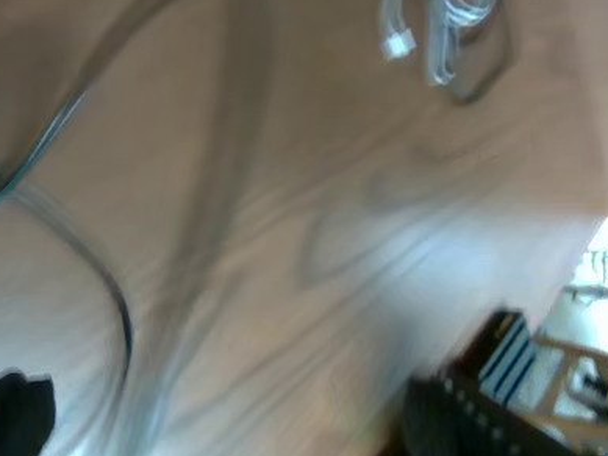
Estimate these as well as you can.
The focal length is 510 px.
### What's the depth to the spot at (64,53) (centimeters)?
24.8

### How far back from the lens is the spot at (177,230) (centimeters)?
29.2

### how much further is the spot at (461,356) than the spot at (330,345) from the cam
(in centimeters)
12.5

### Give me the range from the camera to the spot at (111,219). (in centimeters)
26.4

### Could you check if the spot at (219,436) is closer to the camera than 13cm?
no

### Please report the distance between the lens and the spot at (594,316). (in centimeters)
282.3

